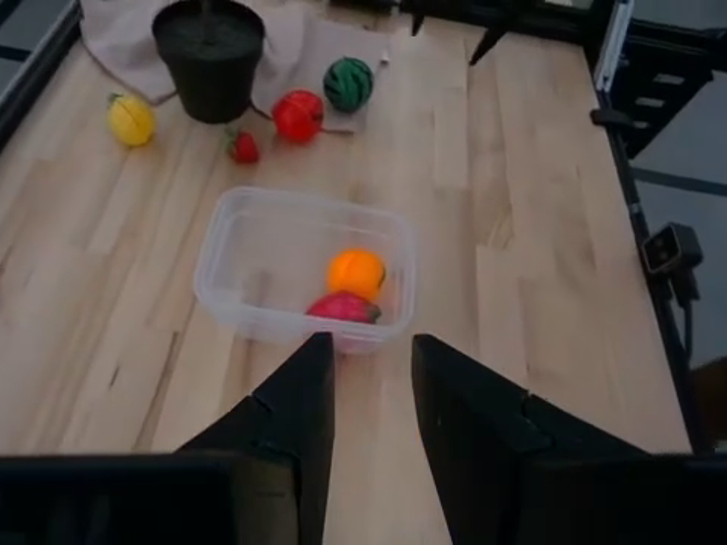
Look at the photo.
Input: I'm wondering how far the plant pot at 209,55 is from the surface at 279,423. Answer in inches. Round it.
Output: 21
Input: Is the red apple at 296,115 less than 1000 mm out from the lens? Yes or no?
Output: yes
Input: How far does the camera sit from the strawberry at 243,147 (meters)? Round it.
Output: 0.54
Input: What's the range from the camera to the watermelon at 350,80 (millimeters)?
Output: 582
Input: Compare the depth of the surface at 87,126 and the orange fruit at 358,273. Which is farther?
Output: surface at 87,126
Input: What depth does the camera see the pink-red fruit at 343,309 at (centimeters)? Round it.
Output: 42
